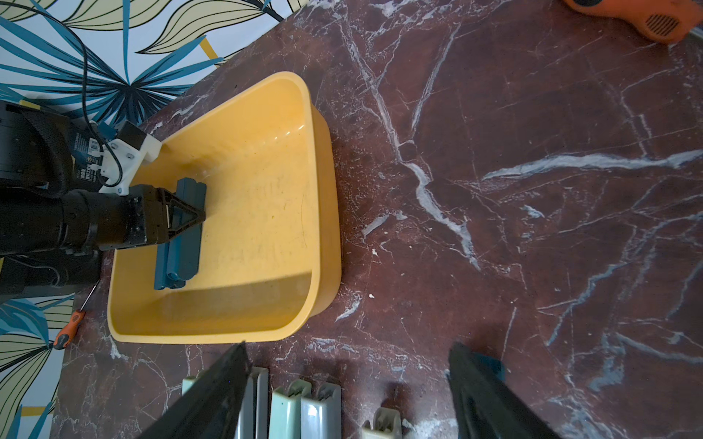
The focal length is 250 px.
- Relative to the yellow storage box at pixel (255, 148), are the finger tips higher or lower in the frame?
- lower
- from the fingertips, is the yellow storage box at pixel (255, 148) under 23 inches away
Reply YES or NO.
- YES
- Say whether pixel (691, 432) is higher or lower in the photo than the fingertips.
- lower
